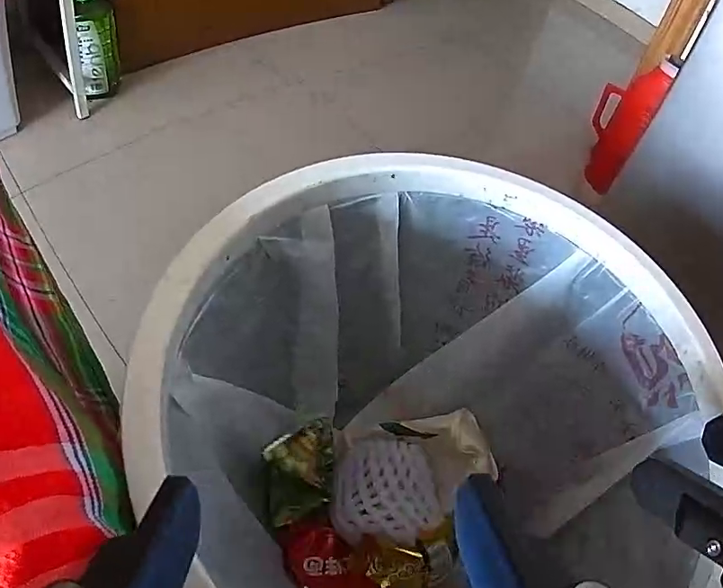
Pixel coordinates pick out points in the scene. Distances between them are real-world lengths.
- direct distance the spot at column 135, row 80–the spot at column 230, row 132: 28 centimetres
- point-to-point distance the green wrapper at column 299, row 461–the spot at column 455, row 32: 146 centimetres
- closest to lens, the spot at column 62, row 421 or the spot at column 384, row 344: The spot at column 62, row 421
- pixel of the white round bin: column 189, row 300
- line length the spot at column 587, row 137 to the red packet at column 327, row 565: 125 centimetres
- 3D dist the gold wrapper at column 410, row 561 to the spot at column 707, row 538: 18 centimetres
